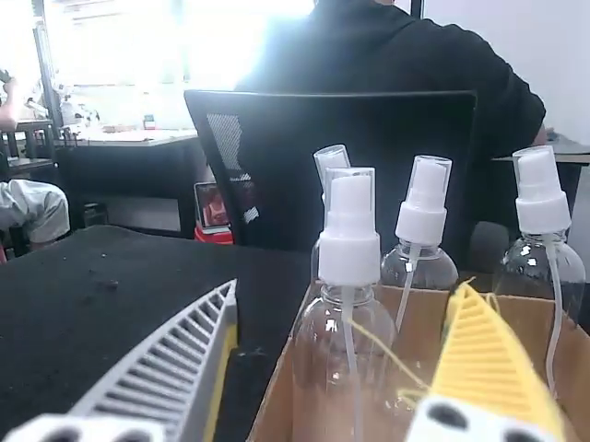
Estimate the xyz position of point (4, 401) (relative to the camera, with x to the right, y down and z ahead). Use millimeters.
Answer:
(-223, 139, 318)

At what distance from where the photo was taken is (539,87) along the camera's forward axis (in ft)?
5.440

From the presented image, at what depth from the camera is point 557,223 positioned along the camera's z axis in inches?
9.33

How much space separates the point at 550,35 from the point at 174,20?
2144 millimetres

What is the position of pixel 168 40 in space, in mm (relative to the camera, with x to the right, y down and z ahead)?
(-825, -1167, 2729)

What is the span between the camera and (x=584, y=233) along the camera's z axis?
4.968 ft

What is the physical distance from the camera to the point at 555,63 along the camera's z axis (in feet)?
5.300

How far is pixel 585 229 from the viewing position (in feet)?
4.955

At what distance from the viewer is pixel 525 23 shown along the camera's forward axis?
5.409 feet

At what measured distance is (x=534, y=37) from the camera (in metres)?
1.640

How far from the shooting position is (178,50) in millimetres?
2729
